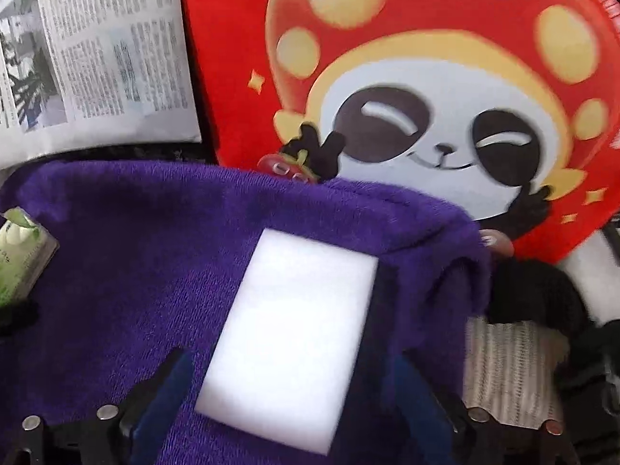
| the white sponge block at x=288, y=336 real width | 5.0 cm |
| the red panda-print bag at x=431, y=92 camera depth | 8.4 cm |
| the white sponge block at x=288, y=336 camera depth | 10.4 cm |
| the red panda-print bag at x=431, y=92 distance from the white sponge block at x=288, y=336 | 10.5 cm |
